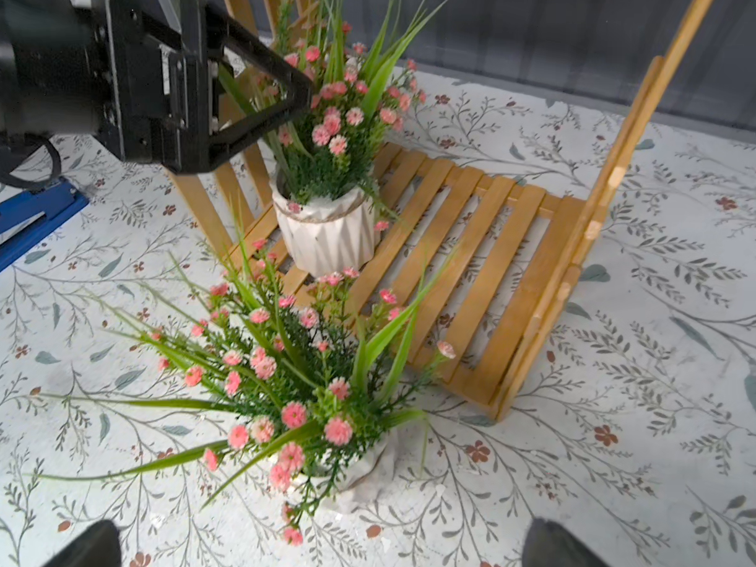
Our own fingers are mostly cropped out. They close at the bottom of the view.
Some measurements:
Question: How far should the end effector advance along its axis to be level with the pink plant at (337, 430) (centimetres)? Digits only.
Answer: 6.1

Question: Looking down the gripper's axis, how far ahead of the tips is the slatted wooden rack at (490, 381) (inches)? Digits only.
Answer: 8.0

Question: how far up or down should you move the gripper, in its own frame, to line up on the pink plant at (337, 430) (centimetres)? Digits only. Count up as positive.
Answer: -2.1

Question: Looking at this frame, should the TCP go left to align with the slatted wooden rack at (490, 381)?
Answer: Nope

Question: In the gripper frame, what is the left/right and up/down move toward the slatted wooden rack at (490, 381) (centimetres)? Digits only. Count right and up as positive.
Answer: [11.9, -10.0]

